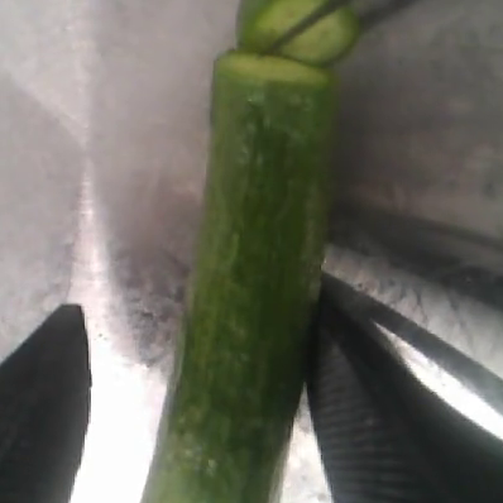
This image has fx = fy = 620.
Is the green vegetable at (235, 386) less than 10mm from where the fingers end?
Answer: No
